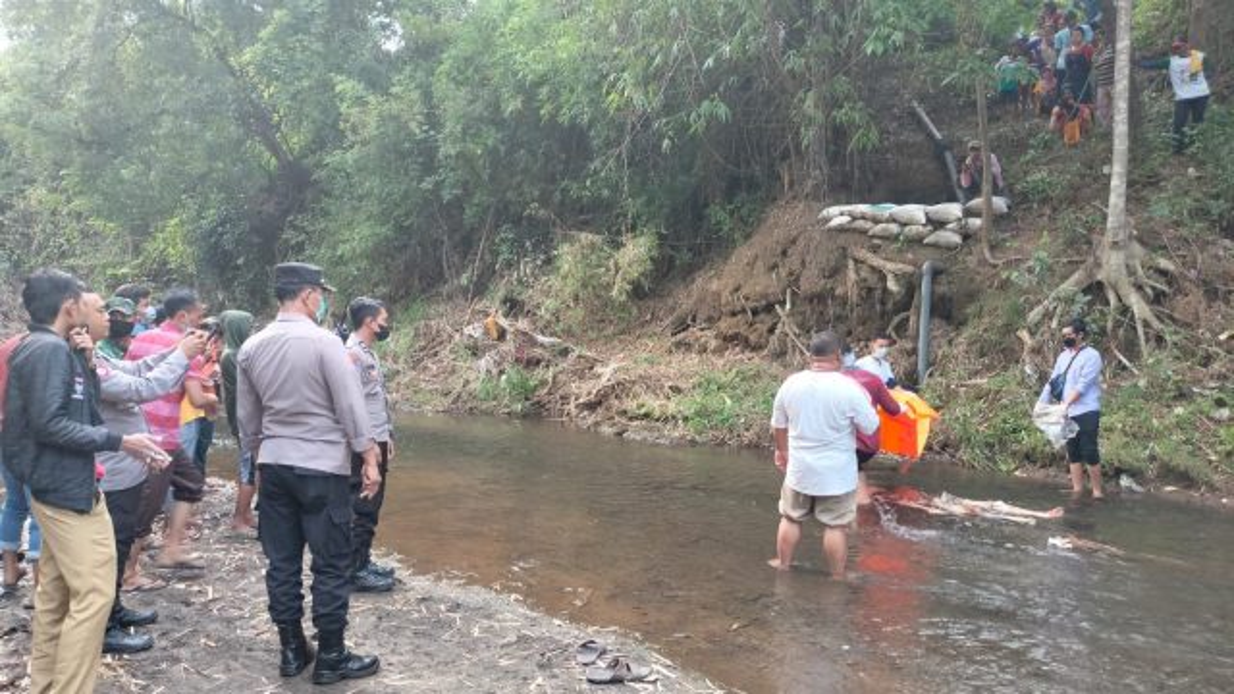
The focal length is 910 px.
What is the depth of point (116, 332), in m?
5.539
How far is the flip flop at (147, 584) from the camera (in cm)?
586.9
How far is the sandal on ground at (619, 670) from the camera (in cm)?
453.5
